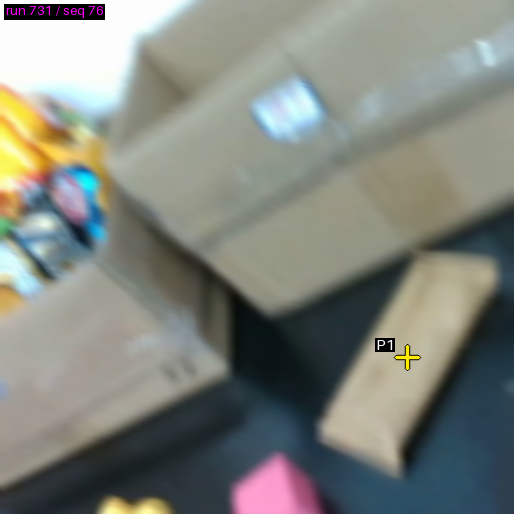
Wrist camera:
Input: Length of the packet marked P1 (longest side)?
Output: 144 mm
